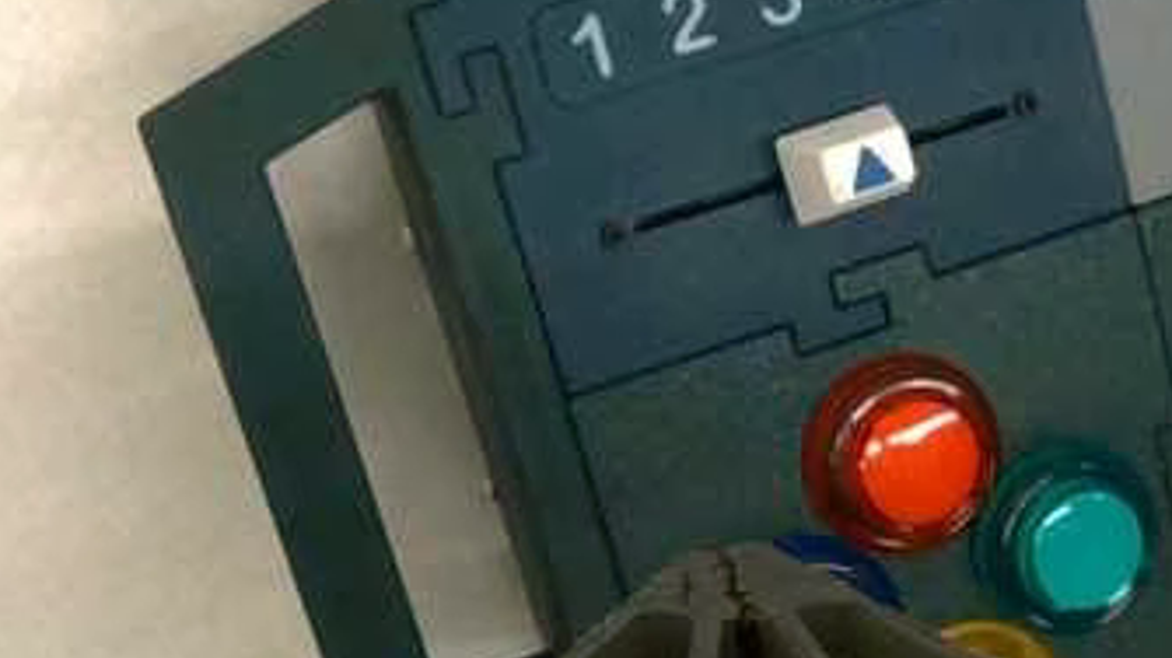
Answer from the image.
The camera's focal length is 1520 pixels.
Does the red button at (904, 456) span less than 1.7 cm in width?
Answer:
No
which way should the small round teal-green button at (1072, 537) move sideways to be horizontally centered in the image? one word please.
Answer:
left
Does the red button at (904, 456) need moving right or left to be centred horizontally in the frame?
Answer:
left
